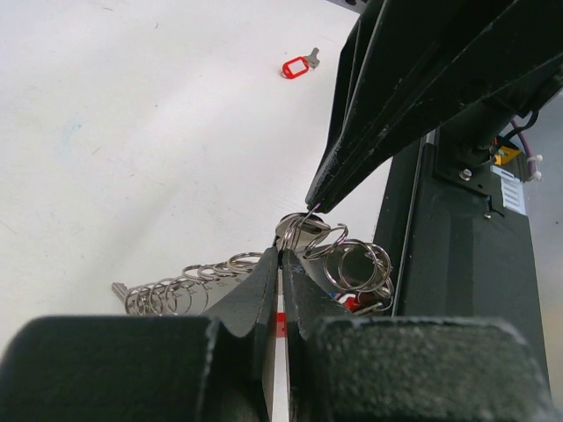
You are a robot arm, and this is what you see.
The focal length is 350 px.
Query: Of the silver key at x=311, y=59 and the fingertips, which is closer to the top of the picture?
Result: the silver key at x=311, y=59
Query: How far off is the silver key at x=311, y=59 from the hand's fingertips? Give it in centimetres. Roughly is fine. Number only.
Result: 41
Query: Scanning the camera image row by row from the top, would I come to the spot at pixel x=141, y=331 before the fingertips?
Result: no
